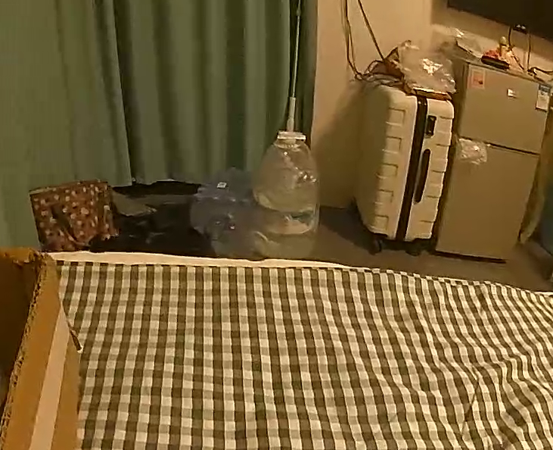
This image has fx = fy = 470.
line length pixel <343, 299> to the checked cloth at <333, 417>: 0.16m
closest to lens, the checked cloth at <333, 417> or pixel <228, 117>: the checked cloth at <333, 417>
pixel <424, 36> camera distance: 1.82m
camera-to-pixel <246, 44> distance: 1.89m
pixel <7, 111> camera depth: 1.15m
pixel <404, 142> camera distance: 1.64m
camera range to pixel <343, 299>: 0.51m
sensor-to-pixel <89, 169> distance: 1.86m
